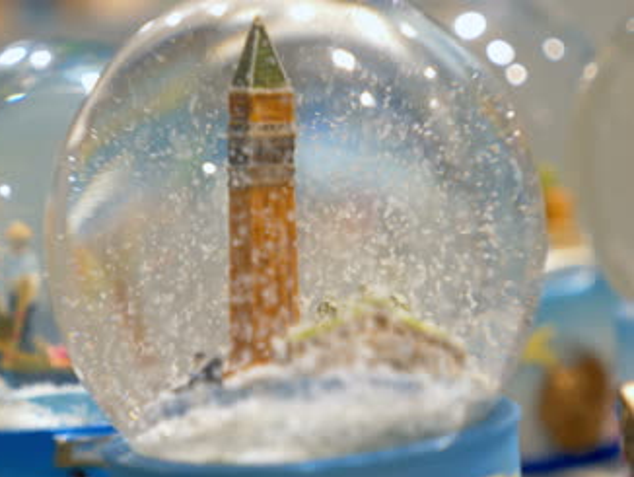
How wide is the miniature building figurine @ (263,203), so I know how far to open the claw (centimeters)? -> I'd say 0.8 centimeters.
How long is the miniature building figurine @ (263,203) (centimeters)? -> Probably 4.4 centimeters.
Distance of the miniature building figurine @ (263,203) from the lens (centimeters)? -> The miniature building figurine @ (263,203) sits about 24.7 centimeters away.
